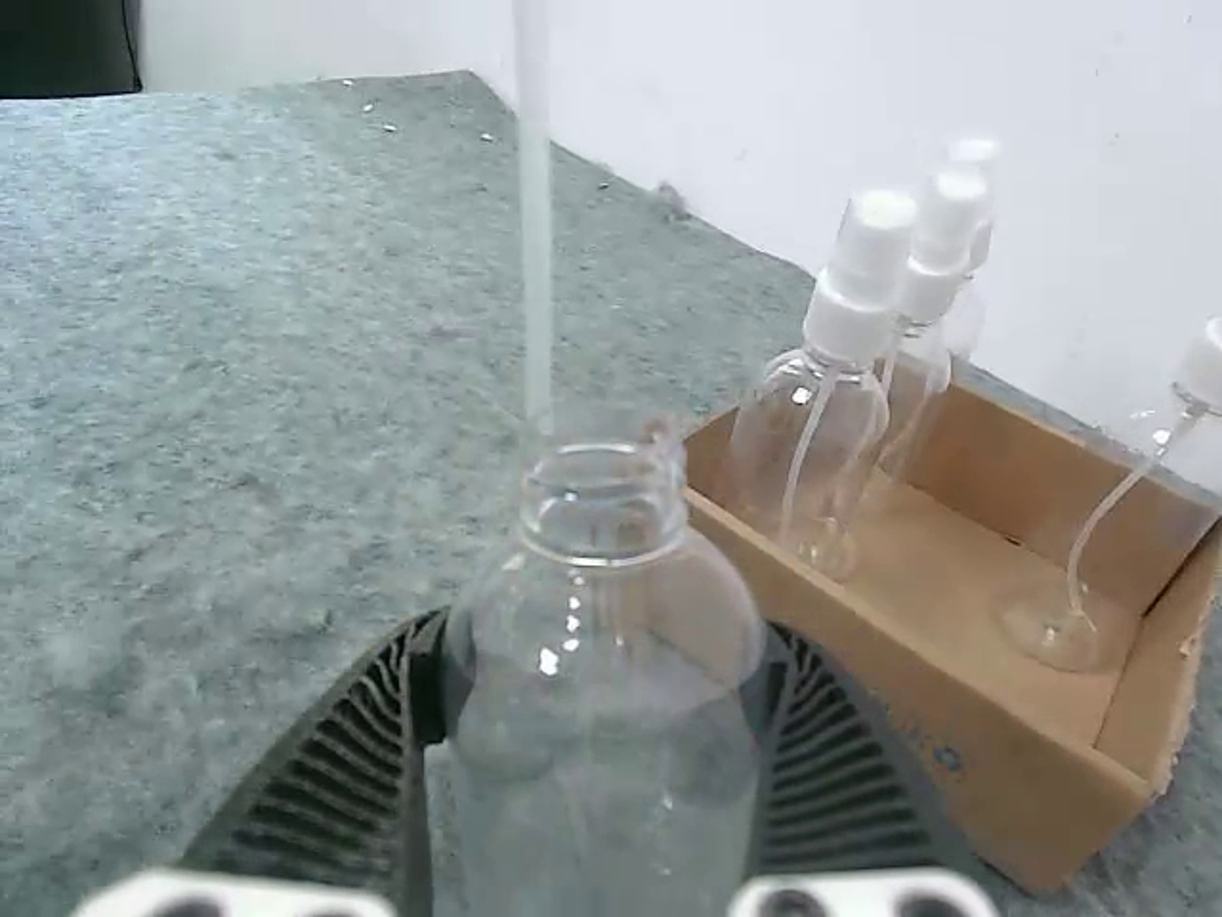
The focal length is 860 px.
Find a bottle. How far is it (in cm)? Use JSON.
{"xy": [600, 755], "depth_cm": 10.8}
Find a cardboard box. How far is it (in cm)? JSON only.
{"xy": [1045, 759], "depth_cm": 22.3}
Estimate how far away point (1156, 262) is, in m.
0.45
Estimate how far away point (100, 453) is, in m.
0.30
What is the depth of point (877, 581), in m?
0.35
